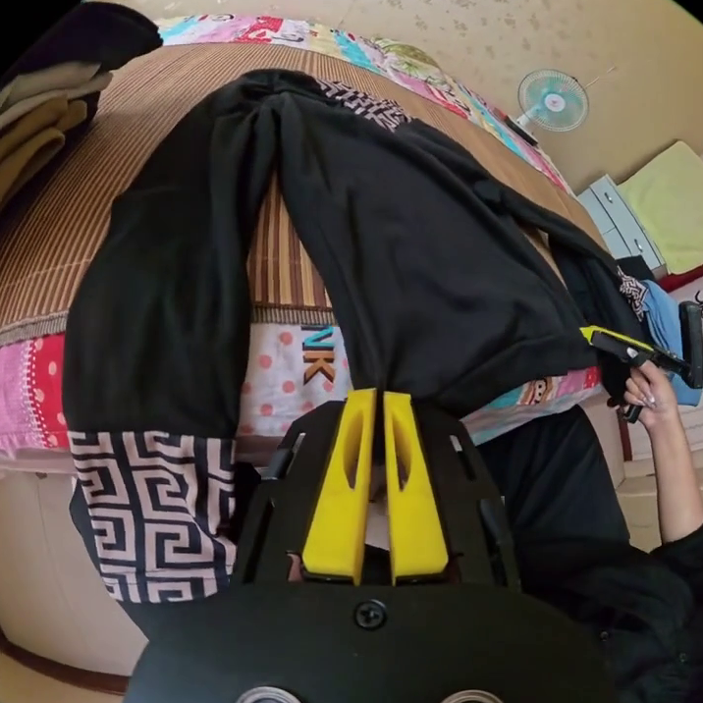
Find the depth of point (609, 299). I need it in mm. 372mm.
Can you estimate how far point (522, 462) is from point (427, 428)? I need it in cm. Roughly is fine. 42cm.
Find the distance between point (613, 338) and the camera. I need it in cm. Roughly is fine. 28cm.
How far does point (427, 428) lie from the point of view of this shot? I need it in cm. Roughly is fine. 10cm.
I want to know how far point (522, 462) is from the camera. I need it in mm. 384mm.
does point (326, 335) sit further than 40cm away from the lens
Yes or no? No.
